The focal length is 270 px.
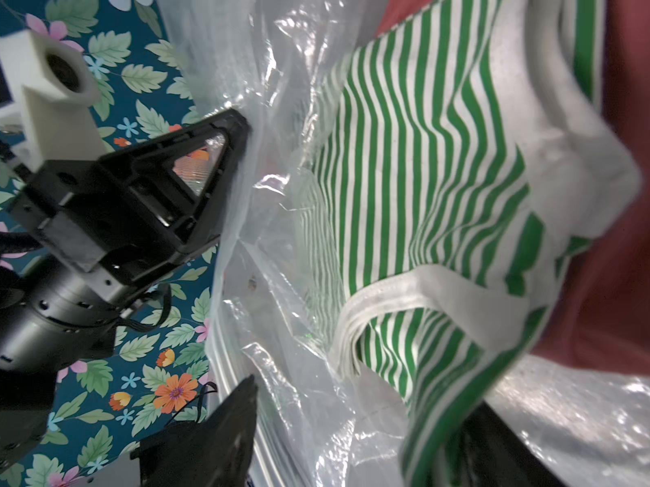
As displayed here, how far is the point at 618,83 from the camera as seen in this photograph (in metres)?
0.08

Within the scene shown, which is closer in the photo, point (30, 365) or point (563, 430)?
point (563, 430)

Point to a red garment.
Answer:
(638, 210)

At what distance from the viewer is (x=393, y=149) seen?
145 millimetres

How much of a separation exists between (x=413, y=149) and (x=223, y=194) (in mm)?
113

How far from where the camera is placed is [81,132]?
0.17 m

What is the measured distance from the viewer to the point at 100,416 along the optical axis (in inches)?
24.25

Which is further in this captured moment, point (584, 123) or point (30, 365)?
point (30, 365)

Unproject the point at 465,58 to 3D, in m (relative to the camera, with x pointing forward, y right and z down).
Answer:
(0.105, 0.056, -0.069)

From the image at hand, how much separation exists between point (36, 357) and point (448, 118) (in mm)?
258

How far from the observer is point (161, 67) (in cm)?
54.6

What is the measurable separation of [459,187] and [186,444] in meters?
0.12

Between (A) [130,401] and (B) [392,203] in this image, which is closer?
(B) [392,203]

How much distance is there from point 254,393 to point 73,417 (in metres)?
0.73

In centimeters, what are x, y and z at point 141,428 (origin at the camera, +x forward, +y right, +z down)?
(66.8, -42.5, 40.0)

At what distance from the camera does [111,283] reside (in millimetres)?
139

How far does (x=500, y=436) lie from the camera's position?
0.07 meters

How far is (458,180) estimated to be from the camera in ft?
0.38
